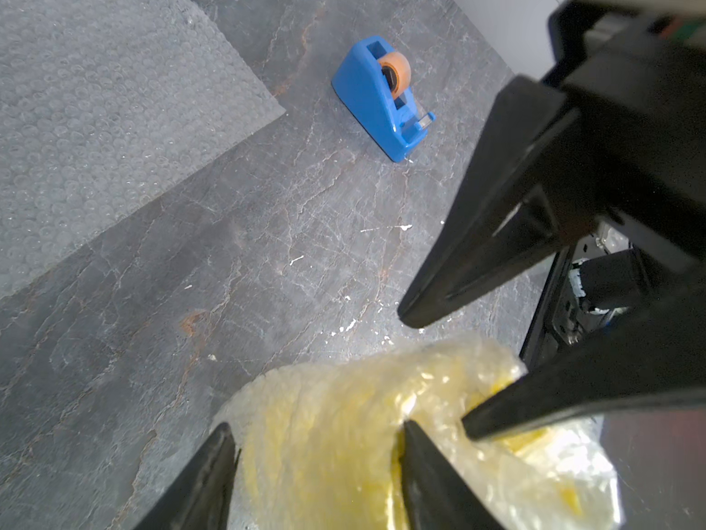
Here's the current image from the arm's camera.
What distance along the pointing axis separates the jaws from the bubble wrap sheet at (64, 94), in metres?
Around 0.201 metres to go.

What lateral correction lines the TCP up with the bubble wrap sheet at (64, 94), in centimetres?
Roughly 19.2 centimetres to the left for the bubble wrap sheet at (64, 94).

